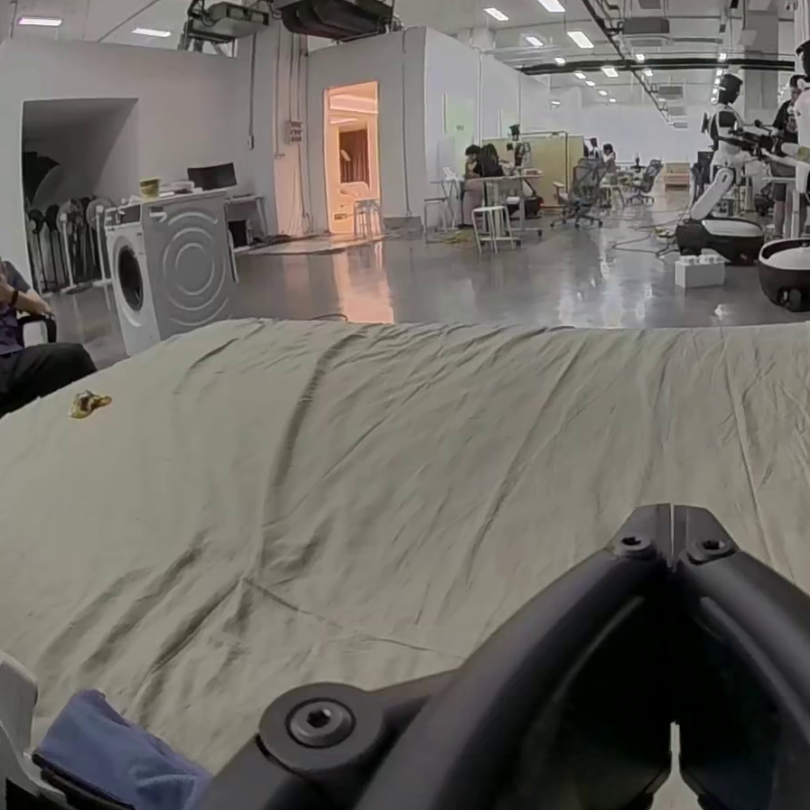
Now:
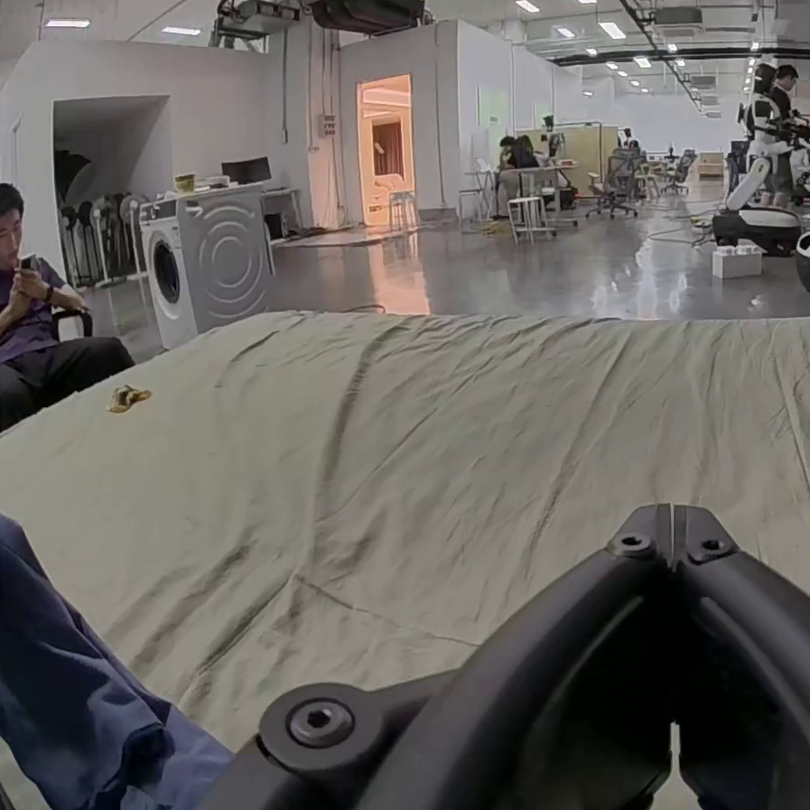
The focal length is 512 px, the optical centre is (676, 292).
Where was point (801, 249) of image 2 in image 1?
[763, 259]
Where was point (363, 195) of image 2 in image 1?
[328, 203]
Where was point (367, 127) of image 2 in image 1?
[334, 134]
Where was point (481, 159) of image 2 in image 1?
[447, 167]
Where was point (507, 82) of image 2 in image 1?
[473, 90]
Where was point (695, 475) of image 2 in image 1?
[639, 481]
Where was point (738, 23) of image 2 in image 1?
[705, 33]
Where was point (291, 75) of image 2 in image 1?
[259, 80]
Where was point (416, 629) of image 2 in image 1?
[359, 631]
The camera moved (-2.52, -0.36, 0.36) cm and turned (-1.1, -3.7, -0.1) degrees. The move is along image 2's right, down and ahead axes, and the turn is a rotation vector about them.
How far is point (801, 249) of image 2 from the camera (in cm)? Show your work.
In image 1: (763, 259)
Lens distortion: small
Corrected for the turn = (763, 259) rotated by (1.1, 3.7, 0.1) degrees = (798, 249)
Parallax in x = 798 - 801 = -3 px, too small to triangulate
Depth by eye ~ 296.7 cm
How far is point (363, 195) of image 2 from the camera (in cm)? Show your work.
In image 1: (328, 203)
Lens distortion: too large to triangulate
Depth by eye ~ 657.7 cm
